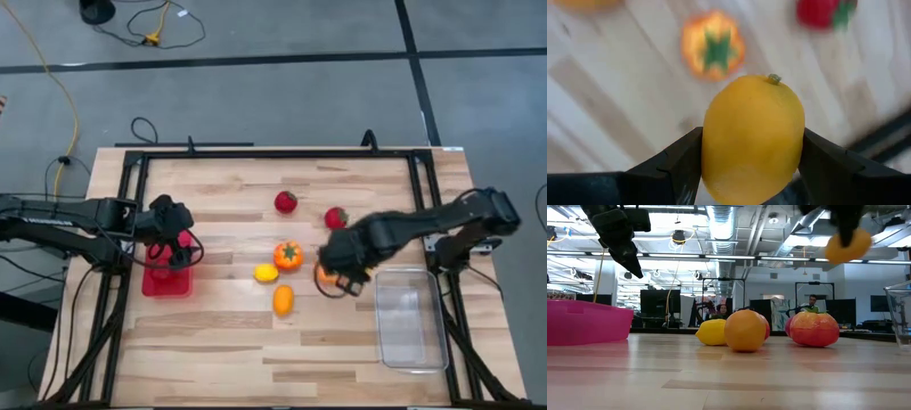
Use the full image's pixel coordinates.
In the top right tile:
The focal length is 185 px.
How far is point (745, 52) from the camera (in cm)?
26.7
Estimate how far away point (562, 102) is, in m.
0.245
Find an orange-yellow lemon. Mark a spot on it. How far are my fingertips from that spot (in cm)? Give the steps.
Where the fingertips would meet: at (748, 136), depth ≈ 10.9 cm
Orange-yellow lemon: at (753, 139), depth ≈ 8.2 cm
Ahead = object depth − fingertip depth = 8.2 − 10.9 = -2.7 cm
Right of the fingertips ≈ -0.1 cm
Down from the fingertips ≈ -0.3 cm
Straight-line distance = √(ahead² + right² + down²) = √((-2.7)² + (-0.1)² + (-0.3)²) = 2.7 cm
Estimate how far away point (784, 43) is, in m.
0.273
